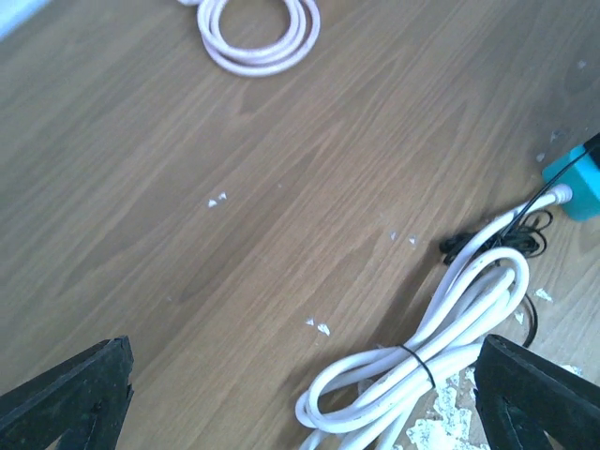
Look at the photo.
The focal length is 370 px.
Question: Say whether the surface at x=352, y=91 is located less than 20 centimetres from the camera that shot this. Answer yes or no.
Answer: No

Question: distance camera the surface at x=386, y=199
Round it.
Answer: It's 28 centimetres away.

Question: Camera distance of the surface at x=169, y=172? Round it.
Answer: It's 29 centimetres away.

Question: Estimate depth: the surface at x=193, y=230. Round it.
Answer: Roughly 27 centimetres.

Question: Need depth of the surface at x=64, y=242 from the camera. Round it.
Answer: About 27 centimetres from the camera.

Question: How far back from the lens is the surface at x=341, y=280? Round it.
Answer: Depth: 26 centimetres.

